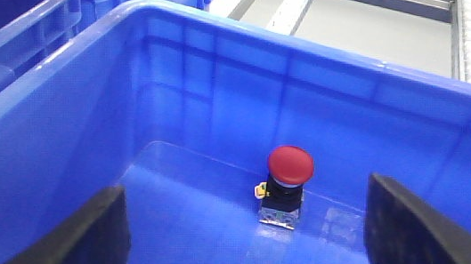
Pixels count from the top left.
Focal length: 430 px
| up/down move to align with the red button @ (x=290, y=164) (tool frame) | down: 10.3 cm |
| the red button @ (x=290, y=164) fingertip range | 23.4 cm |
